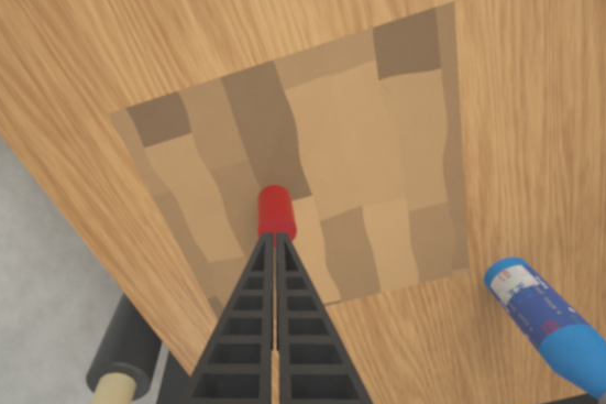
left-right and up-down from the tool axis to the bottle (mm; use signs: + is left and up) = [-284, -214]
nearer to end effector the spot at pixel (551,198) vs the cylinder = cylinder
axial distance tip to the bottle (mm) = 127
